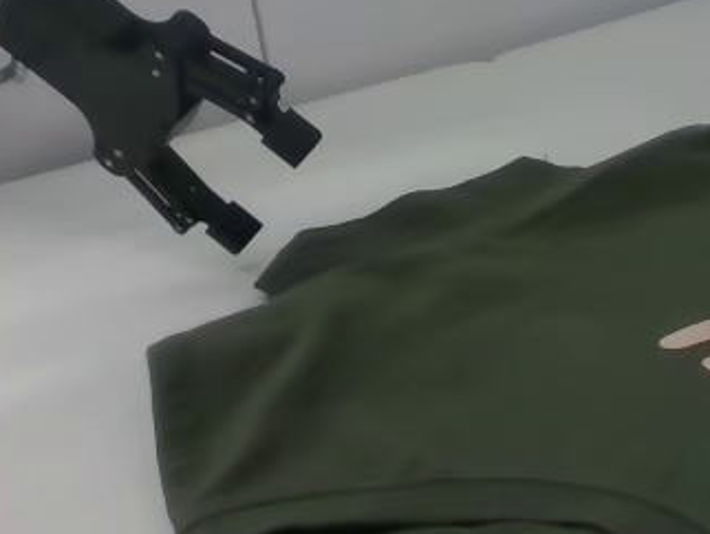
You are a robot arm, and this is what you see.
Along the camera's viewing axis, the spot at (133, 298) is 604mm out.
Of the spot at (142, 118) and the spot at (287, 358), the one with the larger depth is the spot at (142, 118).
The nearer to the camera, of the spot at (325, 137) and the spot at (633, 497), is the spot at (633, 497).
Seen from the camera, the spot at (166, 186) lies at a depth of 580mm.
